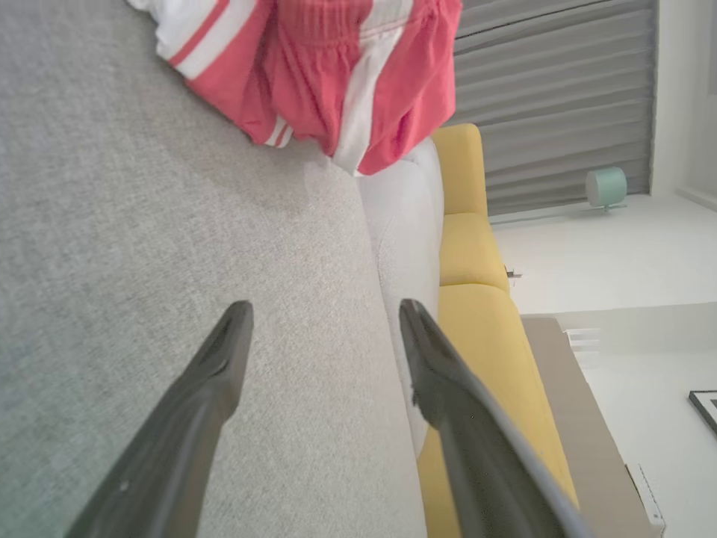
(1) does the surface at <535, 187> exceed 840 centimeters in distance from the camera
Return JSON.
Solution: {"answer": false}
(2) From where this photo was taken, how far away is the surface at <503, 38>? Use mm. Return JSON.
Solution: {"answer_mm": 3171}
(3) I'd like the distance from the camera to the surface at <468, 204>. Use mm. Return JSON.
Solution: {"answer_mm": 2851}
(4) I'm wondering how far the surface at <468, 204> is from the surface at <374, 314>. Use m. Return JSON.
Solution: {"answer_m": 2.662}
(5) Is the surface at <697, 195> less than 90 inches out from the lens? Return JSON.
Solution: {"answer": false}
